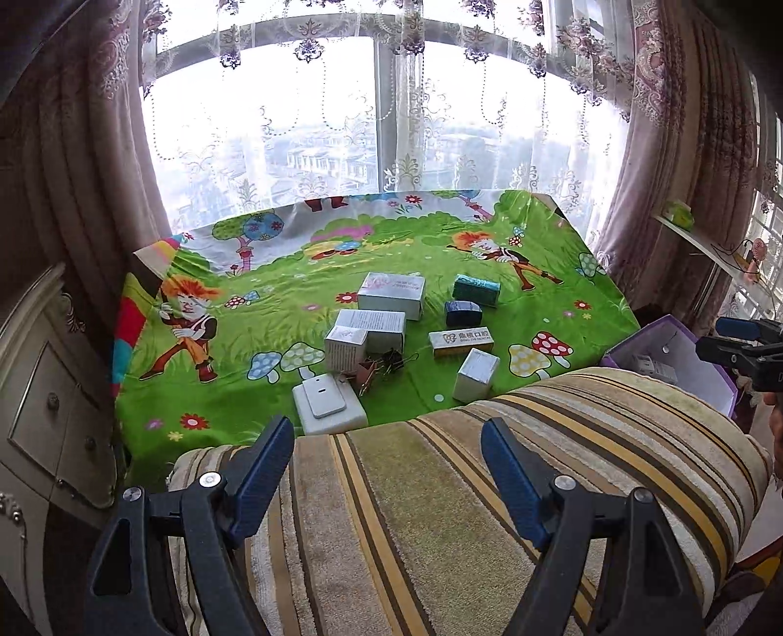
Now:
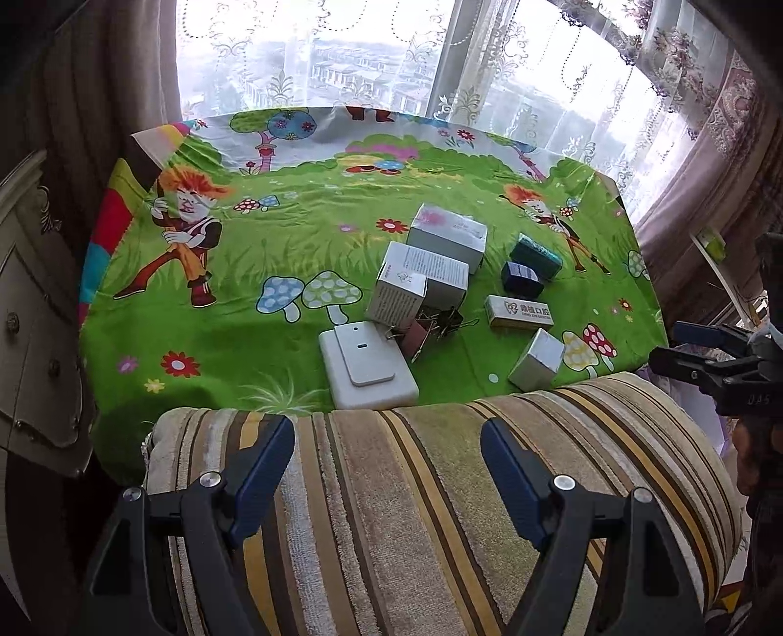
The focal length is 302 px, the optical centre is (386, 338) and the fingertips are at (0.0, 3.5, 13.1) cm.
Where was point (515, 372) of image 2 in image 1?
[455, 390]
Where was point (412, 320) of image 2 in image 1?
[357, 364]
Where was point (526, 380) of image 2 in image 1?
[467, 394]
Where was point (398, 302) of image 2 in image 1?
[344, 353]
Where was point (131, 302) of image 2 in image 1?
[153, 382]
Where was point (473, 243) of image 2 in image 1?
[410, 295]
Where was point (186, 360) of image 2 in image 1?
[198, 419]
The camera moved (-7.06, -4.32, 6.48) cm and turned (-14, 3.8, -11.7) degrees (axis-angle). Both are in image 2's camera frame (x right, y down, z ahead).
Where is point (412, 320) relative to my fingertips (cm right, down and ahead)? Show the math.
In image 1: (357, 364)
Lens distortion: small
With the camera's turn undone = (357, 364) rotated by (14, -3.8, 11.7) degrees = (339, 281)
Shift in x = 339 - 412 = -73 px
Pixels from centre = 339 - 386 = -47 px
Depth = (focal length * move right - pixels from centre * move ahead) / shift = (302 * (-7.06) - (-47) * 6.48) / (-73) = (-2132.12 - (-304.56)) / (-73) = -1827.56 / (-73) = 25.0 cm
Right of the camera = (x - centre x) * depth / focal length = (412 - 386) * 25.0 / 302 = 2.2 cm
Down from the camera = (y - centre y) * depth / focal length = (320 - 338) * 25.0 / 302 = -1.5 cm
From the fingertips = (right, down, depth) - fingertips = (2.2, -1.5, 25.0) - (0.0, 3.5, 13.1) = (2.2, -5.0, 11.9) cm
If I closed now, would that point be between the fingertips? no
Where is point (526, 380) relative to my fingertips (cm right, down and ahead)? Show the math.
In image 1: (467, 394)
Lens distortion: too large to triangulate
Depth ~ 25.0 cm
Right of the camera ~ 12.7 cm
Down from the camera ~ 3.8 cm
From the fingertips = (right, down, depth) - fingertips = (12.7, 3.8, 25.0) - (0.0, 3.5, 13.1) = (12.7, 0.3, 11.9) cm
If I closed now, would that point be between the fingertips? no
